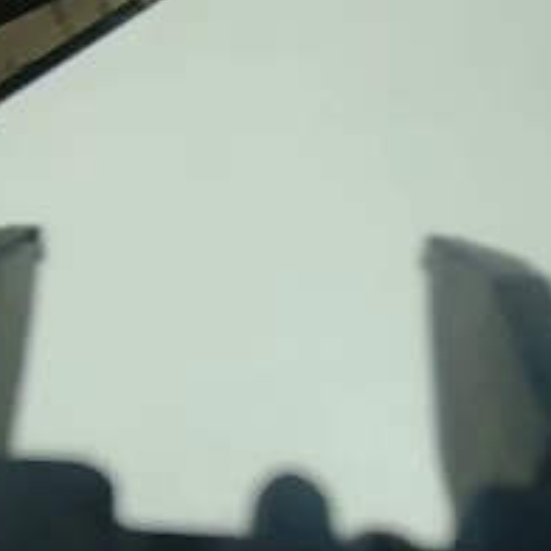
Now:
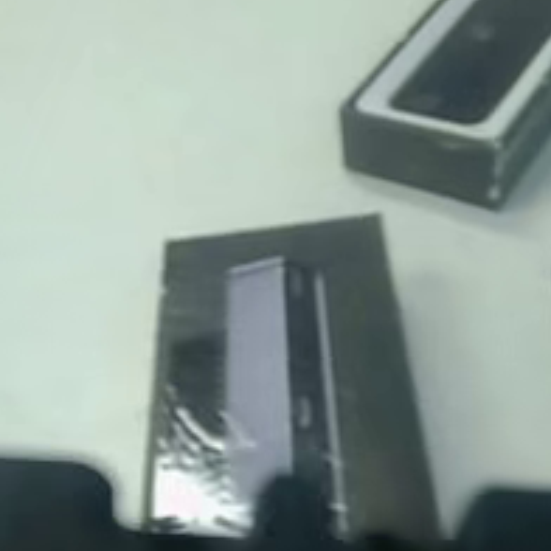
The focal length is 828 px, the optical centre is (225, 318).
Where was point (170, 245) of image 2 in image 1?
out of view
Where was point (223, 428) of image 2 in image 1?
out of view
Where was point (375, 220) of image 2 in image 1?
out of view
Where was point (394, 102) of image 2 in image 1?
out of view
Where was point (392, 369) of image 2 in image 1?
out of view
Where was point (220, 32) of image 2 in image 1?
out of view
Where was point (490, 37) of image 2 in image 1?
out of view
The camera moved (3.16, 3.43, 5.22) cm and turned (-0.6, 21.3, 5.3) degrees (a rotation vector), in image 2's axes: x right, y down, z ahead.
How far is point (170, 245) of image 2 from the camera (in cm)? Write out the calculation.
In image 1: out of view, so can't triangulate
Depth by eye ≈ 20.6 cm
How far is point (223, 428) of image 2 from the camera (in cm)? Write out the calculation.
In image 1: out of view, so can't triangulate
Depth by eye ≈ 16.5 cm
